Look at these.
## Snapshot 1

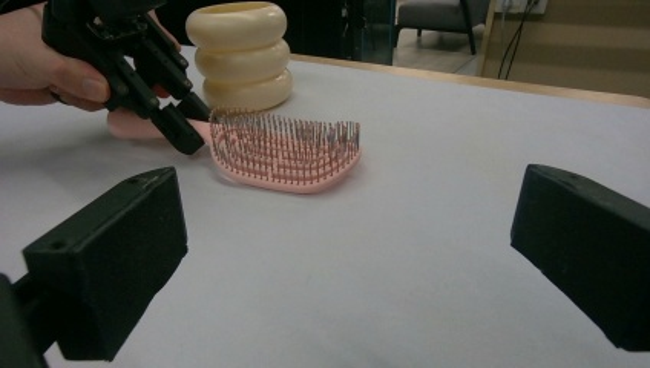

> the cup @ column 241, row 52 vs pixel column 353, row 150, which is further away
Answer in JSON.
{"value": "cup @ column 241, row 52"}
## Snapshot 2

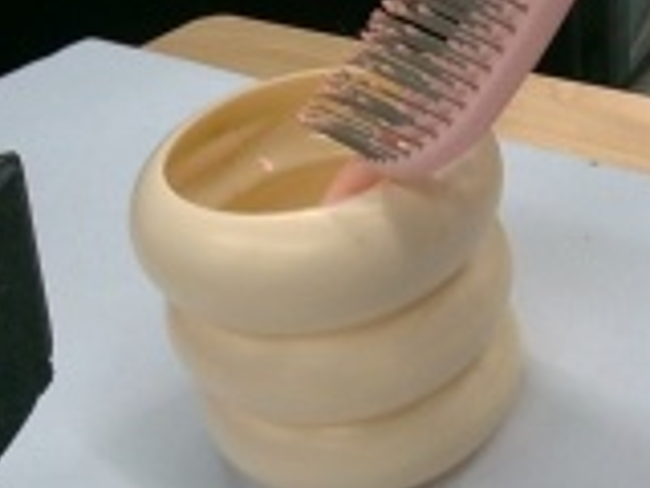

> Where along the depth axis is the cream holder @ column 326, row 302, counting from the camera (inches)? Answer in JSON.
{"value_in": 8.3}
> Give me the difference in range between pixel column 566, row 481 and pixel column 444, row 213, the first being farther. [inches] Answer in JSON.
{"value_in": 1.5}
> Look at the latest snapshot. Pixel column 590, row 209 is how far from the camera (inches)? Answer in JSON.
{"value_in": 14.0}
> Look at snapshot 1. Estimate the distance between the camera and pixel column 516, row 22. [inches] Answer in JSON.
{"value_in": 50.0}
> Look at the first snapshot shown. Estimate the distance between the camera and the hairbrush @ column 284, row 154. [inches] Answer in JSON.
{"value_in": 9.7}
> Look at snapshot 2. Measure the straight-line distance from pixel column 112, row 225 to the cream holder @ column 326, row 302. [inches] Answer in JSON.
{"value_in": 9.0}
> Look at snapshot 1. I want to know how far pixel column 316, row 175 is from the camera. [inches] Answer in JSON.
{"value_in": 9.3}
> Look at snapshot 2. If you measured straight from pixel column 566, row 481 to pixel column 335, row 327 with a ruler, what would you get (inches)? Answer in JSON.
{"value_in": 3.5}
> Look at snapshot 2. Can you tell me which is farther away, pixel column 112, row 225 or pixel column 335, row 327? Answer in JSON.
{"value": "pixel column 112, row 225"}
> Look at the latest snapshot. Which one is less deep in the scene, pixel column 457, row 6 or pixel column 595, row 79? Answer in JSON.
{"value": "pixel column 457, row 6"}
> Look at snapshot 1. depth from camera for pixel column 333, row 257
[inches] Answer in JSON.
{"value_in": 7.3}
